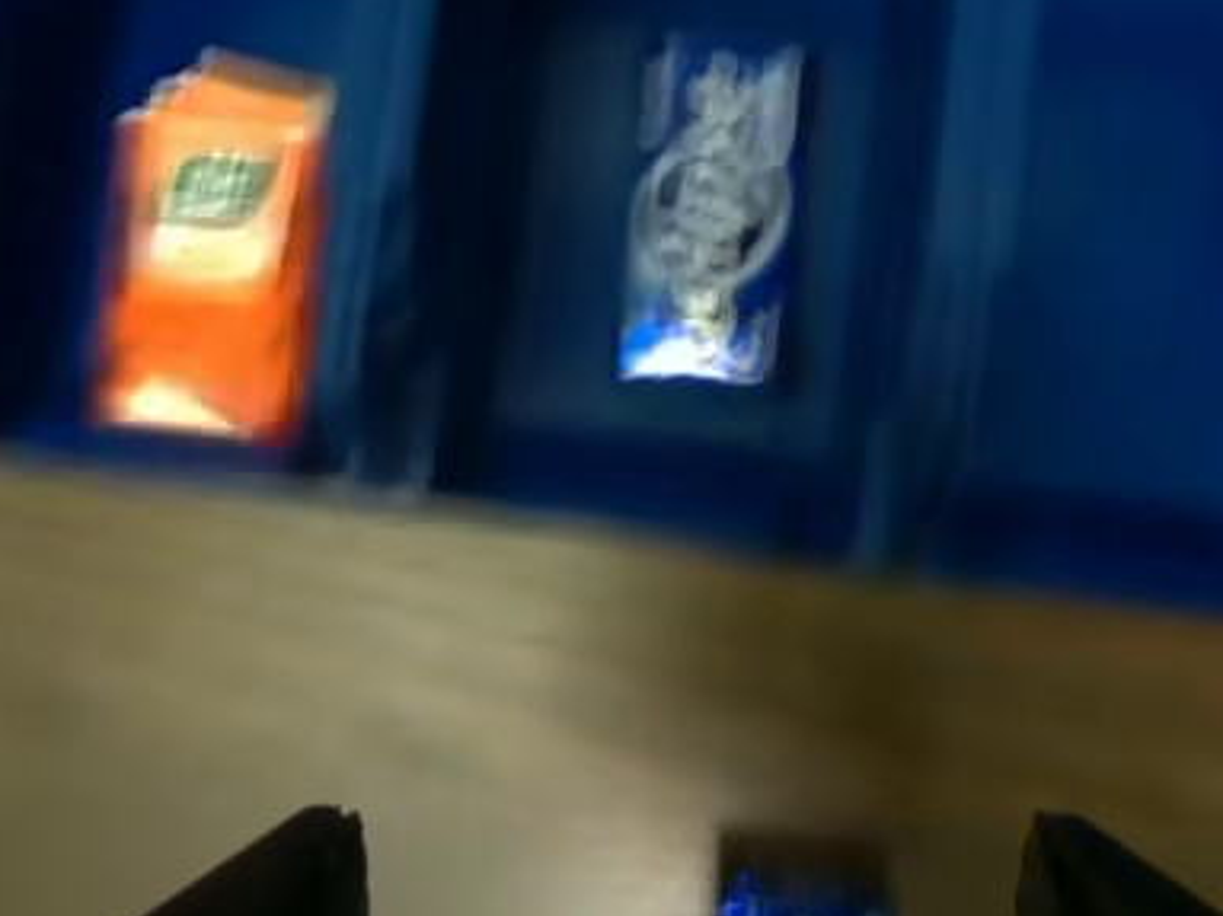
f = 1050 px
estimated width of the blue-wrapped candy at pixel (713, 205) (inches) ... 1.3
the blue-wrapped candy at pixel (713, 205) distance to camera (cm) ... 22.1
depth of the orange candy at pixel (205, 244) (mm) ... 199
